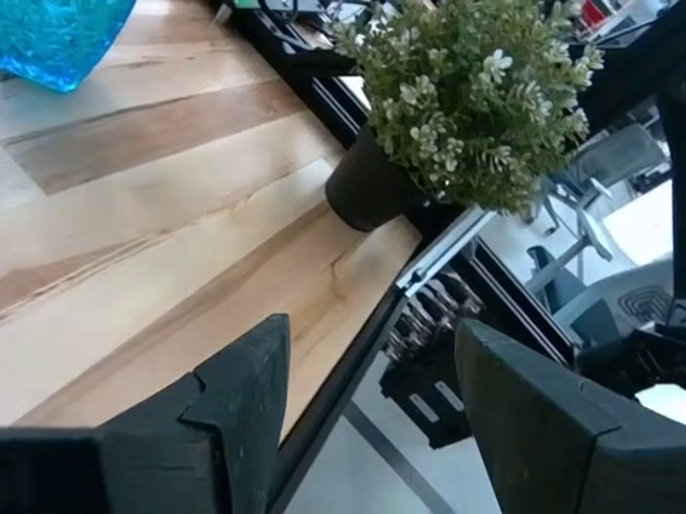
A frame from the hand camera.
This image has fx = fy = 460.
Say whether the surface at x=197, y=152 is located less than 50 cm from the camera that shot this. Yes
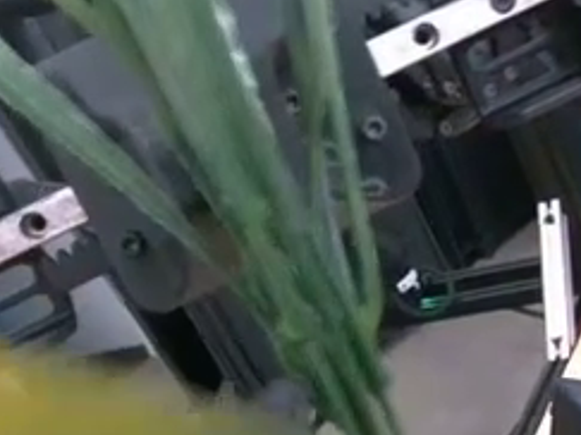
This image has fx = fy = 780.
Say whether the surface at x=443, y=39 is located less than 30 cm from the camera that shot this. Yes
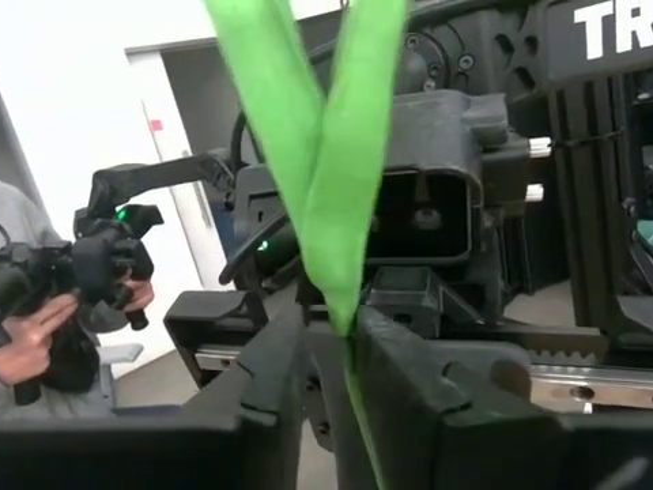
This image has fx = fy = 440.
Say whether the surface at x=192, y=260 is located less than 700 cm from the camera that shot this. Yes
